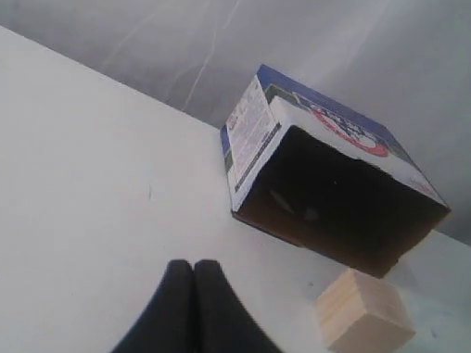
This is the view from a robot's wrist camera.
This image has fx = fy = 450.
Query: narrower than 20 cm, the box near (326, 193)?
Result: No.
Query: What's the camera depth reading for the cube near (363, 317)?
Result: About 42.2 cm.
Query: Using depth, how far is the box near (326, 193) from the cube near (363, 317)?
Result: About 17.9 cm.
